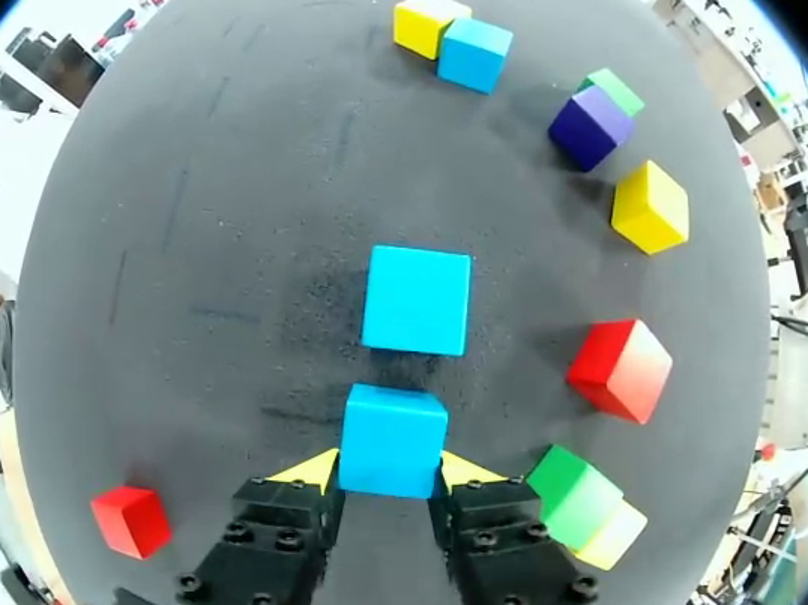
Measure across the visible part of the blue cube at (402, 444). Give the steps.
Actual size ≈ 3.0 cm
Endpoints: (341, 435), (442, 450)
Size in the image = √((442 − 341)² + (450 − 435)²) = 102 px
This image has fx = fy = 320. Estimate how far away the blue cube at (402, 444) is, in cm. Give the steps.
Depth = focal length × actual size ÷ size in the image = 320 × 3.0 ÷ 102 = 9.4 cm
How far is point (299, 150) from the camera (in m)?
0.125
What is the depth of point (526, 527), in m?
0.062
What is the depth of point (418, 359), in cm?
12.1
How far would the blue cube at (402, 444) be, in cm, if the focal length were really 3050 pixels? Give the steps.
Depth = focal length × actual size ÷ size in the image = 3050 × 3.0 ÷ 102 = 89.7 cm
